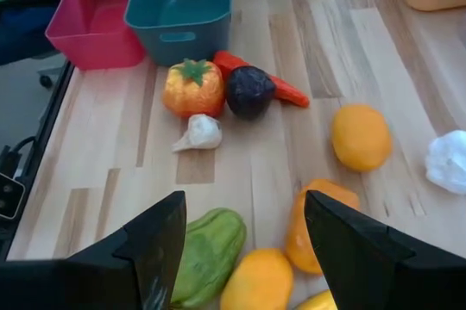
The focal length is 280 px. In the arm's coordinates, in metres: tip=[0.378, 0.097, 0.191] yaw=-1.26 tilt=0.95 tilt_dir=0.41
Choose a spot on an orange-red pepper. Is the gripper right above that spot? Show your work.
Orange-red pepper: at (192, 89)
Where the gripper would land: (255, 275)
Offset right in the picture ≈ -0.058 m
Offset up in the picture ≈ 0.200 m
Picture right, in the arm's axes = (cos(yaw), sin(yaw)) = (cos(-1.26), sin(-1.26)) = (0.306, -0.952)
Picture up, in the arm's axes = (-sin(yaw), cos(yaw)) = (0.952, 0.306)
Move = offset right × picture right + offset up × picture up = -0.058 × (0.306, -0.952) + 0.200 × (0.952, 0.306) = (0.173, 0.116) m
Target = tip + move = (0.378, 0.097) + (0.173, 0.116) = (0.551, 0.213) m
Length of the move = √(0.173² + 0.116²) = 0.208 m
Lined up (within 0.02 m)? 0.208 ≥ 0.02, so no
